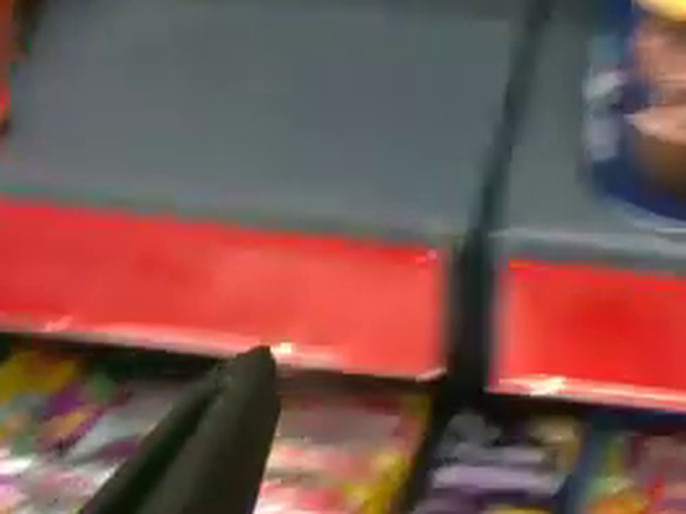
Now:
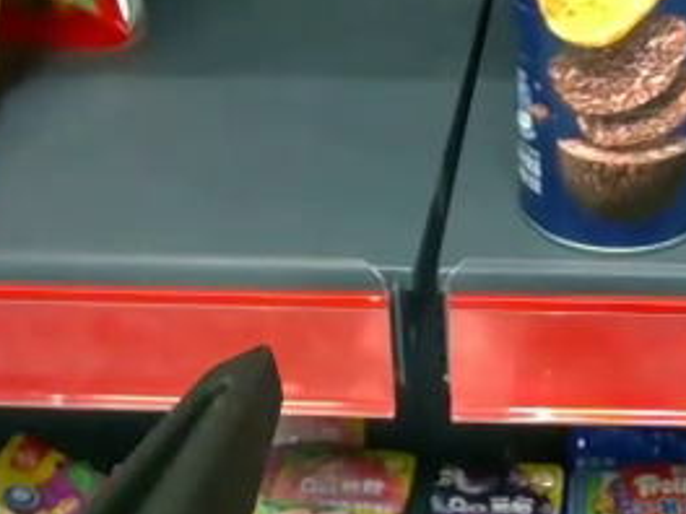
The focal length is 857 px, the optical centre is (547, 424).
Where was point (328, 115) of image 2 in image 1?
[383, 52]
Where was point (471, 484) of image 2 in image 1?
[485, 431]
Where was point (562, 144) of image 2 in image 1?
[636, 116]
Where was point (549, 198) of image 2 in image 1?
[616, 168]
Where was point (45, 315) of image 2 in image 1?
[84, 242]
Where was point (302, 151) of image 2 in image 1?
[355, 90]
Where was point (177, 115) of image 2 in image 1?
[227, 38]
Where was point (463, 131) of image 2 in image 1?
[522, 82]
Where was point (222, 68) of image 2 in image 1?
out of view
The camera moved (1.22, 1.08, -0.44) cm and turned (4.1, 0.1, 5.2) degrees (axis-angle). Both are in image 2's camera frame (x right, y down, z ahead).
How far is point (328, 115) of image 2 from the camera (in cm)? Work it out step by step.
In image 1: (383, 52)
Lens distortion: small
With the camera's turn undone = (383, 52) rotated by (-4.1, -0.1, -5.2) degrees = (356, 138)
Shift in x = 356 − 328 = 28 px
Pixels from centre = 356 − 547 = -191 px
Depth = (focal length × move right − pixels from centre × move ahead) ÷ shift = (857 × 1.22 − (-191) × (-0.44)) ÷ 28 = (1045.54 − 84.04) ÷ 28 = 961.5 ÷ 28 = 34.3 cm
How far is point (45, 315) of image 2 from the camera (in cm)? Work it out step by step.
In image 1: (84, 242)
Lens distortion: small
With the camera's turn undone = (84, 242) rotated by (-4.1, -0.1, -5.2) degrees = (75, 347)
Shift in y = 347 − 315 = 32 px
Pixels from centre = 347 − 424 = -77 px
Depth = (focal length × move down − pixels from centre × move ahead) ÷ shift = (857 × 1.08 − (-77) × (-0.44)) ÷ 32 = (925.56 − 33.88) ÷ 32 = 891.68 ÷ 32 = 27.9 cm
